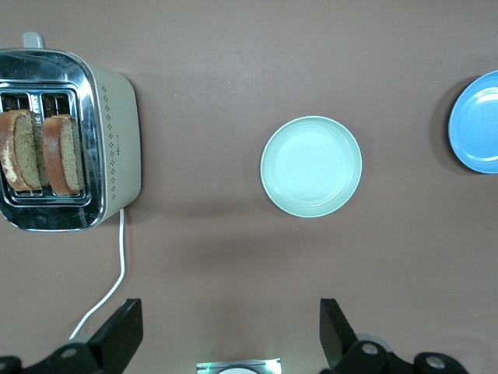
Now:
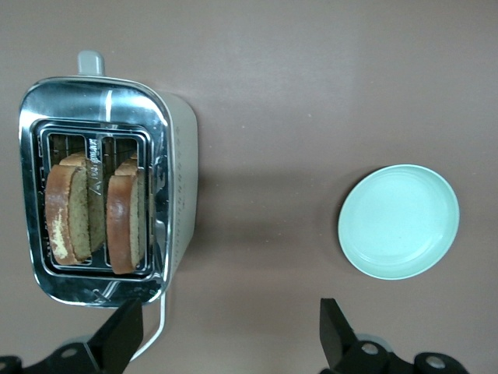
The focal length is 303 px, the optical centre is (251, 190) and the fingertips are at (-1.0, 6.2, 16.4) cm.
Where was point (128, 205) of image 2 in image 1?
[59, 137]
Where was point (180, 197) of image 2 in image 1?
[112, 143]
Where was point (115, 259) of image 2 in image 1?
[53, 179]
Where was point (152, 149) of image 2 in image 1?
[81, 101]
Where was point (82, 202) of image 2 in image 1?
[28, 142]
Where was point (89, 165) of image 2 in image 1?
[33, 116]
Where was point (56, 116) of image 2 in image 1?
[4, 78]
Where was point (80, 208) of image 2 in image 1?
[27, 146]
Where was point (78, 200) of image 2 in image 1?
[24, 139]
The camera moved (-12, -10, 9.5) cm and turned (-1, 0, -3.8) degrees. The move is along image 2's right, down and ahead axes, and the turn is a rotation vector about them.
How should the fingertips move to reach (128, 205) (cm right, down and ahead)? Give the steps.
Same point in image 1: (59, 137)
Lens distortion: small
Corrected for the turn = (59, 137) rotated by (1, 0, 3.8) degrees = (62, 119)
Parallax in y = 119 - 205 = -86 px
Pixels from centre = 119 - 190 = -71 px
Depth = (focal length · move down - pixels from centre · move ahead) / parallax = (303 · (-10) - (-71) · 9.5) / (-86) = (-3030 - (-674.5)) / (-86) = -2355.5 / (-86) = 27.4 cm
Right of the camera = (x - centre x) · depth / focal length = (128 - 251) · 27.4 / 303 = -11.1 cm
Down from the camera = (y - centre y) · depth / focal length = (205 - 190) · 27.4 / 303 = 1.4 cm
Offset = (right, down, depth) - fingertips = (-11.1, 1.4, 27.4) - (-1.0, 6.2, 16.4) = (-10.1, -4.8, 11.0) cm
Between the fingers? no
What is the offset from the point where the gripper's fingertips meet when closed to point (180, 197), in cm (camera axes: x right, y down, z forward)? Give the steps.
Same point in image 1: (112, 143)
Lens distortion: small
Corrected for the turn = (112, 143) rotated by (1, 0, 3.8) degrees = (115, 128)
Parallax in y = 128 - 197 = -69 px
Pixels from centre = 128 - 190 = -62 px
Depth = (focal length · move down - pixels from centre · move ahead) / parallax = (303 · (-10) - (-62) · 9.5) / (-69) = (-3030 - (-589)) / (-69) = -2441 / (-69) = 35.4 cm
Right of the camera = (x - centre x) · depth / focal length = (180 - 251) · 35.4 / 303 = -8.3 cm
Down from the camera = (y - centre y) · depth / focal length = (197 - 190) · 35.4 / 303 = 0.8 cm
Offset = (right, down, depth) - fingertips = (-8.3, 0.8, 35.4) - (-1.0, 6.2, 16.4) = (-7.3, -5.4, 19.0) cm
Between the fingers? no
